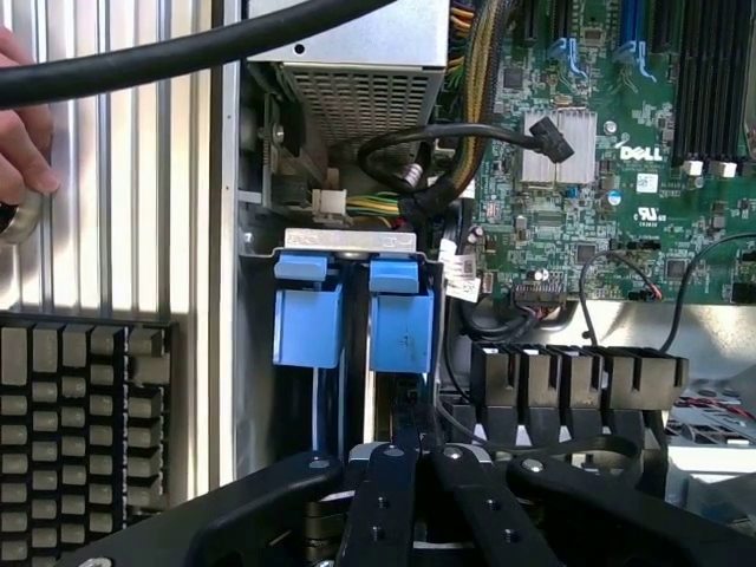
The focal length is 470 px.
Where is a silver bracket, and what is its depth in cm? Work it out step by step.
Location: (349, 241)
Edges: (285, 238), (415, 242)
Span in pixels = √((415 − 285)² + (242 − 238)²) = 130 px
Actual span ≈ 4.4 cm
Depth = focal length × actual span / span in pixels = 470 × 4.4 / 130 = 15.9 cm
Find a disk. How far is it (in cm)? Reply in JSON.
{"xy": [399, 325], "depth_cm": 15.8}
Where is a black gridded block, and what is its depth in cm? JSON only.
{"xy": [71, 414], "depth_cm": 28.8}
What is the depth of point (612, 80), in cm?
28.7
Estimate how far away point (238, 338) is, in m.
0.15
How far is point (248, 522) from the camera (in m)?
0.09
